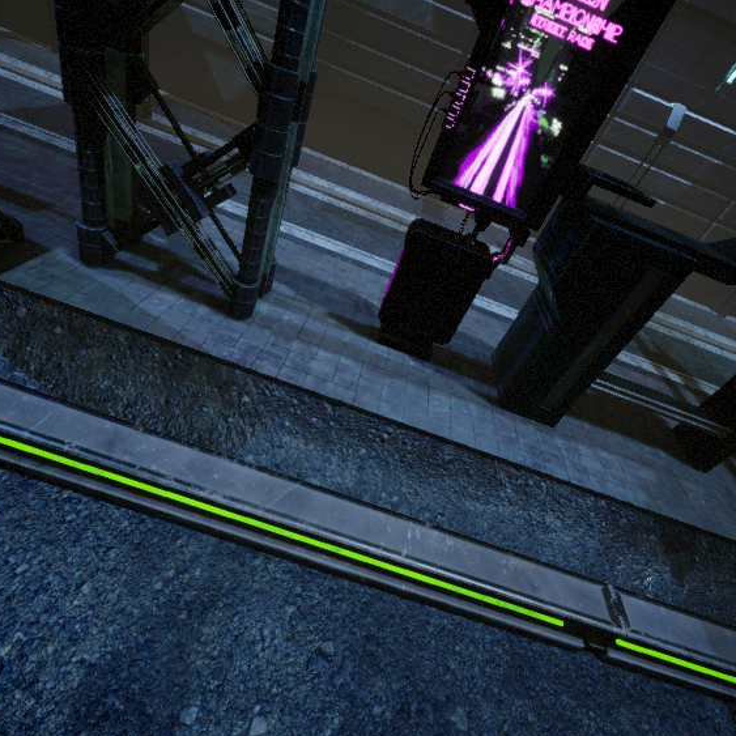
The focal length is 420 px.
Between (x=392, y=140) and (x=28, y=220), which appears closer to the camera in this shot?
(x=28, y=220)

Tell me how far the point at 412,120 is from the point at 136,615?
18113 mm

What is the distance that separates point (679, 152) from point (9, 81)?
22.9 meters

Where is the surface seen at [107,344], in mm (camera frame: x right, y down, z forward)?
(-3938, -347, 6249)

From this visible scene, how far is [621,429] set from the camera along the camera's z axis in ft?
28.3

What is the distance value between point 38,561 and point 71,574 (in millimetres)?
386

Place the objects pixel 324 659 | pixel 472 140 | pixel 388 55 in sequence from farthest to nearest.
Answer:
pixel 388 55
pixel 472 140
pixel 324 659

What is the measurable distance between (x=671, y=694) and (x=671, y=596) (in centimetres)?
152

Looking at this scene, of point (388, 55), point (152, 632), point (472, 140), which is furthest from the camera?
point (388, 55)

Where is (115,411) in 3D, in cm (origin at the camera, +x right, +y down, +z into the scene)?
(-371, 64, 606)

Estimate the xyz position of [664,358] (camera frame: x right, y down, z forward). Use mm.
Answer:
(8781, -252, 12595)

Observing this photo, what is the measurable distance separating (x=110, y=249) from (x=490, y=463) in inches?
280

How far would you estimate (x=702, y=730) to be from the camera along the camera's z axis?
5542 mm

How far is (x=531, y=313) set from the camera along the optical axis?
7919mm

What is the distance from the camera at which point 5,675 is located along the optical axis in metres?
3.74

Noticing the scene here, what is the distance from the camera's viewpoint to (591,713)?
523 centimetres

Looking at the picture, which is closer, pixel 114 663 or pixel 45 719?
pixel 45 719

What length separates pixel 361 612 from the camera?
5.23 meters

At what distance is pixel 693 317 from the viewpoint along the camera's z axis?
57.2ft

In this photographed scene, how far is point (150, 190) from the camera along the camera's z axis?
6.12 m

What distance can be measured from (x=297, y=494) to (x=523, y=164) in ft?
18.6

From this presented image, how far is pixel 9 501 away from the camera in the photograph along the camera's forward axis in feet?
15.9

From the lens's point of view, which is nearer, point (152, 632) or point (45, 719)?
point (45, 719)
